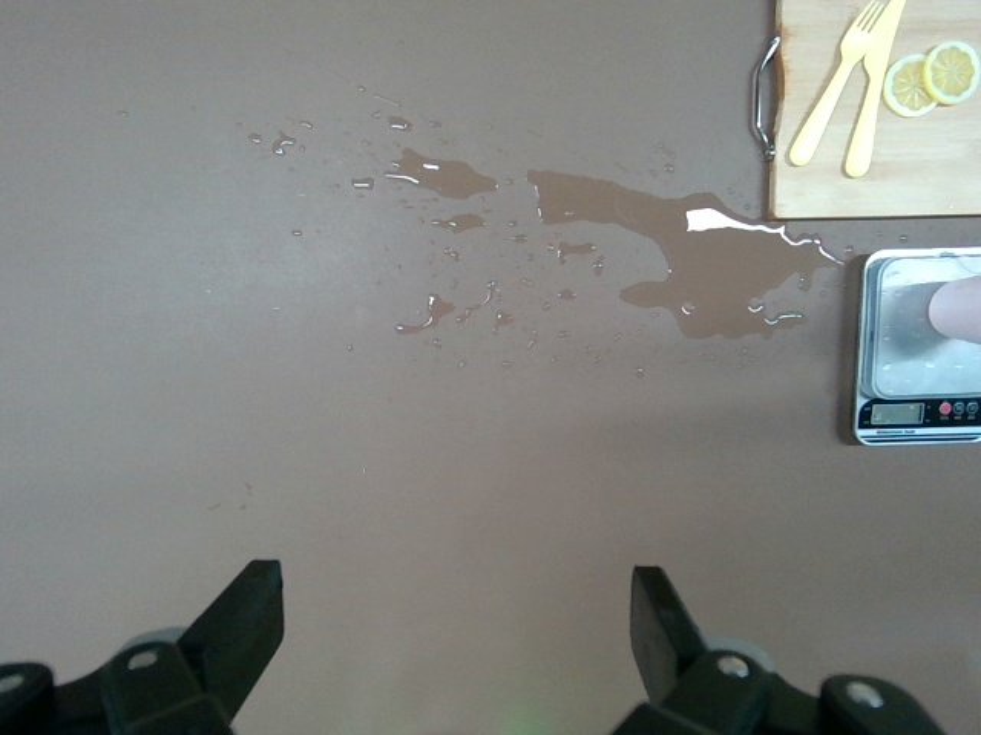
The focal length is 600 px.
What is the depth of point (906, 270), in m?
0.580
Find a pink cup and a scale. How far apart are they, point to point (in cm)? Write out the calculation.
Pink cup: pixel (958, 307), depth ≈ 54.5 cm
Scale: pixel (905, 345), depth ≈ 59.1 cm
Difference across the image ≈ 3.8 cm
Depth difference = 59.1 − 54.5 = 4.6 cm
Distance = √(difference across the image² + depth difference²) = √(3.8² + 4.6²) = 6.0 cm
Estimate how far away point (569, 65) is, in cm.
58.5
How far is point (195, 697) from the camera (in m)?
0.089
